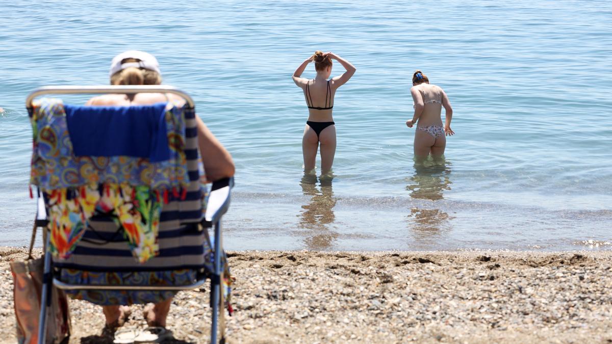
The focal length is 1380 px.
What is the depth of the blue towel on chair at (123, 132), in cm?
507.0
